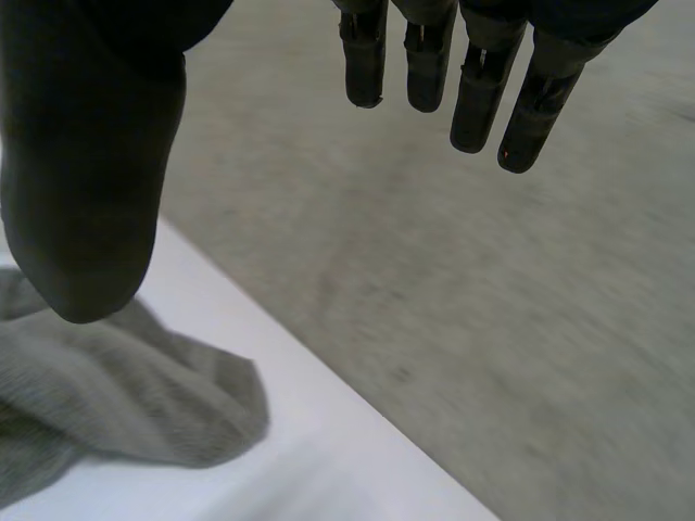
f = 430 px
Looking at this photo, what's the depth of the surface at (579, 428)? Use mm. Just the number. 559
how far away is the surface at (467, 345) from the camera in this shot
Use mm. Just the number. 619
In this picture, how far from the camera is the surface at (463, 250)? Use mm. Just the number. 621
